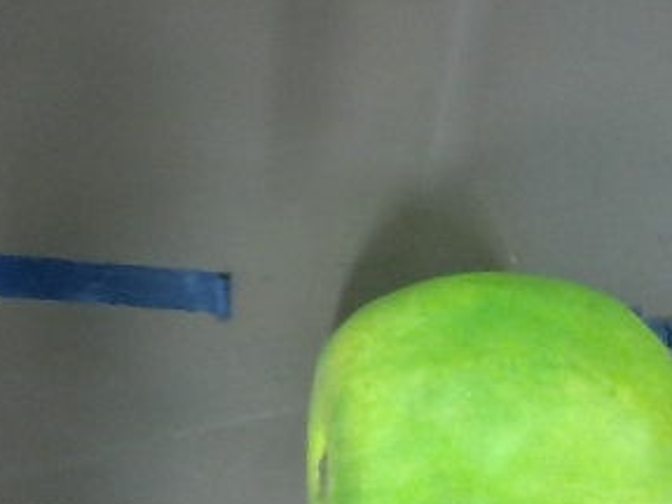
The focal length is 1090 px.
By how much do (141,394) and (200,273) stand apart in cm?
3.3

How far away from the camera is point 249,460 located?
0.265m

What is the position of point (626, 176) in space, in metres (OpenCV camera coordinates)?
(0.068, -0.018, 0.254)

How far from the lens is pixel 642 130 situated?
0.825 ft

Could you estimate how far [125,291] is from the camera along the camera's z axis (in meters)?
0.250

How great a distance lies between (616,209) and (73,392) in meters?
0.134

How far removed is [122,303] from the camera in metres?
0.251

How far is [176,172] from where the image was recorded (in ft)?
0.799

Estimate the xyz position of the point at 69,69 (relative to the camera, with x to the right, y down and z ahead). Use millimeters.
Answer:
(-59, -40, 235)

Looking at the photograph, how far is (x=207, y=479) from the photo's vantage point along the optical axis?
0.266 metres

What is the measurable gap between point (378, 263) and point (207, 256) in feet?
0.130

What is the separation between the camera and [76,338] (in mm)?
252

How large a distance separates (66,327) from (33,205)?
3.0 cm

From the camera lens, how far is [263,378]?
10.22 inches

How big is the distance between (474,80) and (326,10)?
0.037 metres

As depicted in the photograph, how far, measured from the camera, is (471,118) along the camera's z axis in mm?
247

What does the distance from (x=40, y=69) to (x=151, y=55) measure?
0.024 metres

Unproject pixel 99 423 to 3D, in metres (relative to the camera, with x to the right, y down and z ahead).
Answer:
(-0.056, 0.040, 0.259)
